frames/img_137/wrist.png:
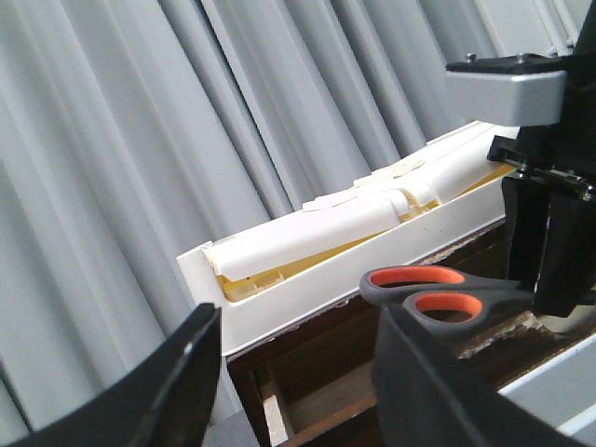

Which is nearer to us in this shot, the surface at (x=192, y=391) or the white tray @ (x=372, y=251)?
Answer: The surface at (x=192, y=391), by the look of it.
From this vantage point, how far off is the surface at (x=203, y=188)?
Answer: 83.6 centimetres, roughly.
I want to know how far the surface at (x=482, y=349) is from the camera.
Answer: Roughly 20.8 centimetres.
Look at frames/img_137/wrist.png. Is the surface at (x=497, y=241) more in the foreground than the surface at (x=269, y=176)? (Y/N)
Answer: Y.
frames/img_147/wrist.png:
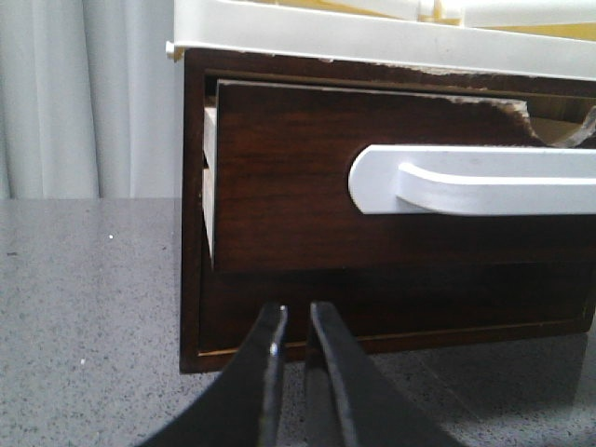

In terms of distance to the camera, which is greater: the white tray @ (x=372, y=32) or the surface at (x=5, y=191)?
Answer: The surface at (x=5, y=191) lies farther out.
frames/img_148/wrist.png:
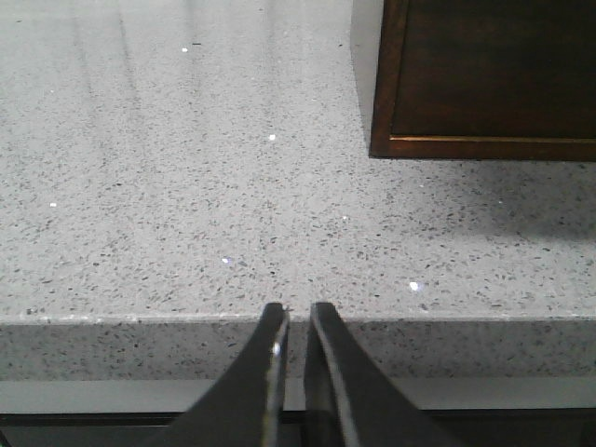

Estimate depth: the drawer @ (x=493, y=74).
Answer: The drawer @ (x=493, y=74) sits about 24.7 centimetres away.
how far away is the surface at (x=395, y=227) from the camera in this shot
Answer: 23.2 centimetres, roughly.
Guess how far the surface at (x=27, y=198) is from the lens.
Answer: Maybe 25.4 centimetres.
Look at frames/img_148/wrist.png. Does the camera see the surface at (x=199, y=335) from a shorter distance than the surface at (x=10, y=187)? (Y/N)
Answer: Y.
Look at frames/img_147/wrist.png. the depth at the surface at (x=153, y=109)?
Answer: That's 72.7 centimetres.
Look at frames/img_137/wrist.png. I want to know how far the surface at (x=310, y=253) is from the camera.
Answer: Looks like 31.4 centimetres.
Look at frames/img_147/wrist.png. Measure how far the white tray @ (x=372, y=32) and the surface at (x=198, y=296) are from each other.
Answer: approx 20.0 centimetres
